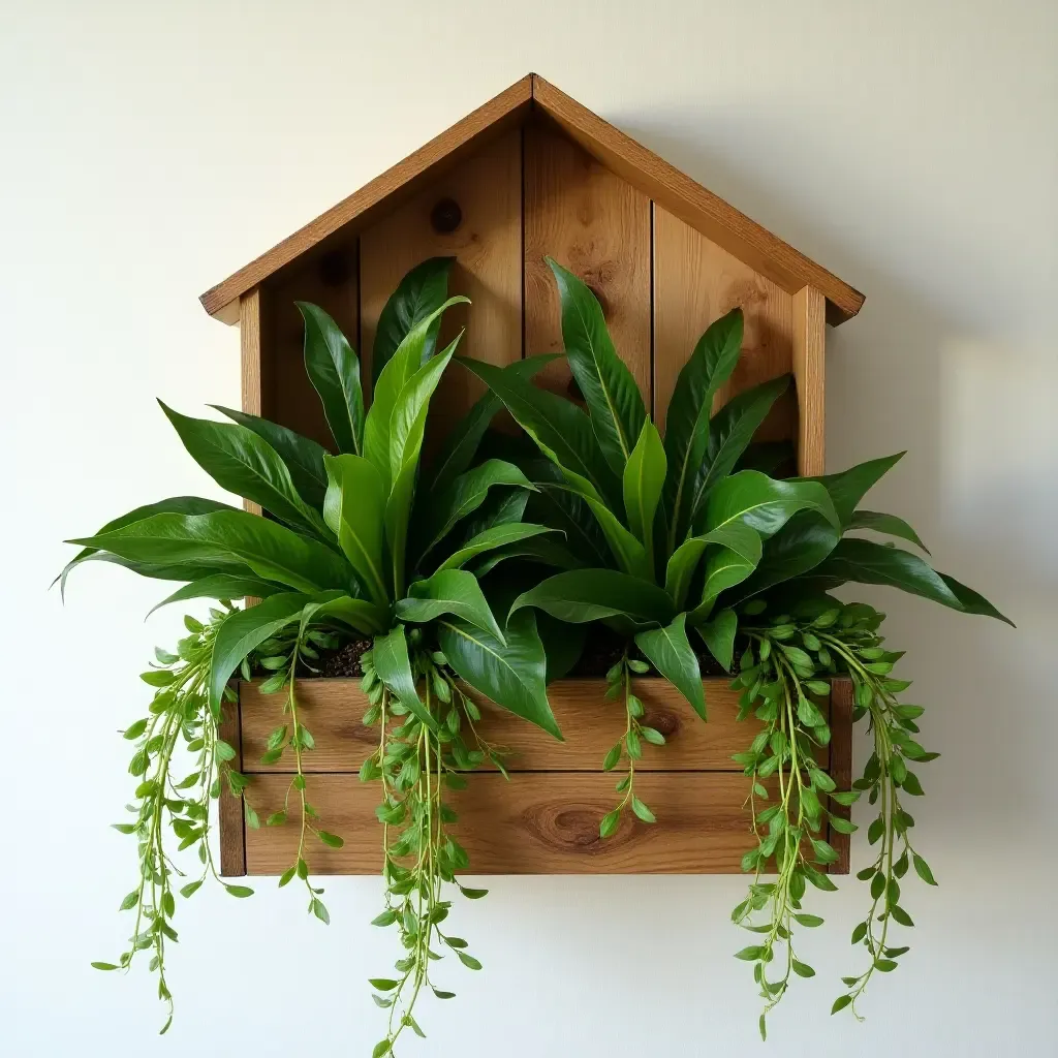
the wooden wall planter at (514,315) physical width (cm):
44
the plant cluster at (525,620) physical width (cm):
65
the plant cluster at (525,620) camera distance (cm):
96
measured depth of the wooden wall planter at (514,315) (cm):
114
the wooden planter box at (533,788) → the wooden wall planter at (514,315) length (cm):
38
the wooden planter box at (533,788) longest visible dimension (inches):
17
